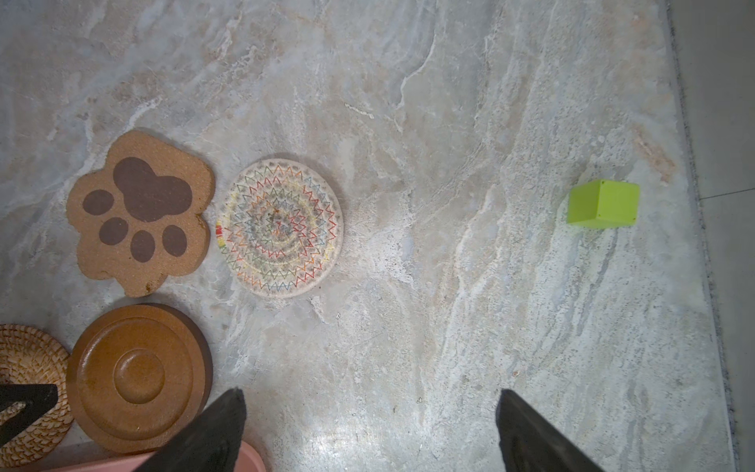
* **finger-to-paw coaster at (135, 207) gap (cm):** 25.0
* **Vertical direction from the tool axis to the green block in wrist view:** up
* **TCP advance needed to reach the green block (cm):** 13.5
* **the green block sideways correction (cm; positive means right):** 18.1
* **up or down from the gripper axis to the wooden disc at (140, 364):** down
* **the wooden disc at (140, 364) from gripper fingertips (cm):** 23.1
